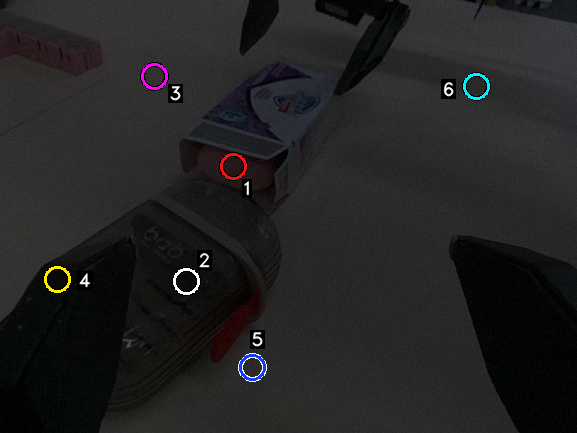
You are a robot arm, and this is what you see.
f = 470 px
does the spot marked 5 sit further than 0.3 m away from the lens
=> No.
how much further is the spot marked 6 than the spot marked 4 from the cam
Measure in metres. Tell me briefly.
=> Looks like 0.383 m.
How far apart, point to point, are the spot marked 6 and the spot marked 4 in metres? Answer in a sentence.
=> They're about 0.458 m apart.
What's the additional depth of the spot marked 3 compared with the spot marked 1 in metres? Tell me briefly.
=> About 0.140 m.
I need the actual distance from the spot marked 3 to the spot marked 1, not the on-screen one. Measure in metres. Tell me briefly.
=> 0.191 m or so.
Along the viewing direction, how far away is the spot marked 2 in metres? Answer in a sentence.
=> I'd say 0.184 m.
